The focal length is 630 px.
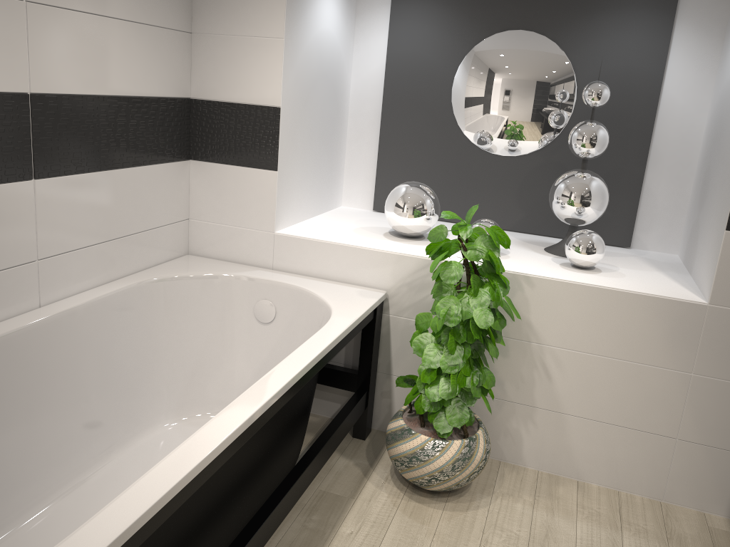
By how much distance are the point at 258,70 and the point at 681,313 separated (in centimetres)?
196

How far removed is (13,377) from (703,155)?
2927 mm

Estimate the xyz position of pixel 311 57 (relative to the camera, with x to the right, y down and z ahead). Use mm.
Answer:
(-250, -910, 2938)

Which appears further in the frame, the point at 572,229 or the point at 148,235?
the point at 572,229

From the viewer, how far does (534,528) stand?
2.32 meters

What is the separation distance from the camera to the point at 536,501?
8.15 feet

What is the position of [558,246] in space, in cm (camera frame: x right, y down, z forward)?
(90, -3, 293)

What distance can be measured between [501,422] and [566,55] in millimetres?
1764

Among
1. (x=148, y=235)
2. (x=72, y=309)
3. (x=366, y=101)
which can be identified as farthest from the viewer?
(x=366, y=101)

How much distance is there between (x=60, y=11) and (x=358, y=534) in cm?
205

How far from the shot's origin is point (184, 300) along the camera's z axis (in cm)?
273

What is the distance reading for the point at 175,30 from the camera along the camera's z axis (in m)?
2.68

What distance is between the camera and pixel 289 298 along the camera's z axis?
272cm

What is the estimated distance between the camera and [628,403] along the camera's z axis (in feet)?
8.22

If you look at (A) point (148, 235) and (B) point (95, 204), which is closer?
(B) point (95, 204)

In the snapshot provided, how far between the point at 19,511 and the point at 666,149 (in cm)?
306

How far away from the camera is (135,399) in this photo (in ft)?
8.48

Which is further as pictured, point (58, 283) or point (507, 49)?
point (507, 49)

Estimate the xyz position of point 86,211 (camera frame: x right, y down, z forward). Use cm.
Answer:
(-104, -15, 236)

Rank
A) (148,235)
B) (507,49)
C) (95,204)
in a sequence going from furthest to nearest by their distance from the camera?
1. (507,49)
2. (148,235)
3. (95,204)

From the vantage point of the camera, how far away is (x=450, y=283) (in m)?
2.25

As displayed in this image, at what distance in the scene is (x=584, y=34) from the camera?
119 inches

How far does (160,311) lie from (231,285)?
12.4 inches
